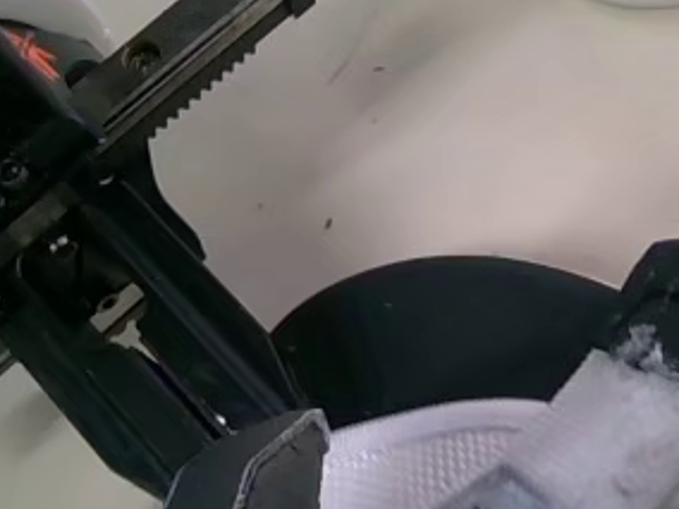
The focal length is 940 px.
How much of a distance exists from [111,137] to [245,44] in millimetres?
27

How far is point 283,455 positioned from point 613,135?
0.121 meters

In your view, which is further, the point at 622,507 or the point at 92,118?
the point at 92,118

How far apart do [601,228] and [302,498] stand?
4.10 inches

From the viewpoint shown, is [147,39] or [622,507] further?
[147,39]

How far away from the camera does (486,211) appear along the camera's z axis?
187 mm

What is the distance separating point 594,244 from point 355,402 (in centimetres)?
5.4

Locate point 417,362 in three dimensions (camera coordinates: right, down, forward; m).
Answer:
(0.014, 0.019, 0.166)

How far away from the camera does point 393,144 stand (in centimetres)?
20.4

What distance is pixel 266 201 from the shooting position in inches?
8.27

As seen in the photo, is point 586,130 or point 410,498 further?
point 586,130

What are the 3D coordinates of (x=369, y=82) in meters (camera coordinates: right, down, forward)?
(0.007, -0.038, 0.215)

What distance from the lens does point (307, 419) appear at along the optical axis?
0.096 meters

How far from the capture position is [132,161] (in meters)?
0.166

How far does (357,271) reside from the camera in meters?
0.191

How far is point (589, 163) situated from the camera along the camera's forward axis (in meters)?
0.182

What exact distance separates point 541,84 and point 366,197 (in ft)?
0.142

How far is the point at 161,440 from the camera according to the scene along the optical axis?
14.0 cm

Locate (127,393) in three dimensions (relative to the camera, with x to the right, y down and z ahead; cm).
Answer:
(-3.2, 2.1, 14.6)

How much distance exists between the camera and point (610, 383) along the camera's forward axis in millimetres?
104

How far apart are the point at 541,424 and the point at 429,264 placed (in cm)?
7.1
